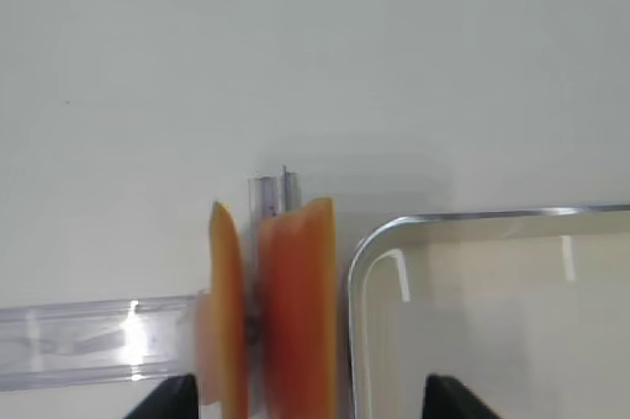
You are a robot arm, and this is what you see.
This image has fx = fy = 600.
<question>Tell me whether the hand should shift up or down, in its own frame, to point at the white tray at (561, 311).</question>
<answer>It's down in the gripper's frame.</answer>
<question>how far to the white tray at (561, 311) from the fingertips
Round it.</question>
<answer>About 0.19 meters straight-line.</answer>
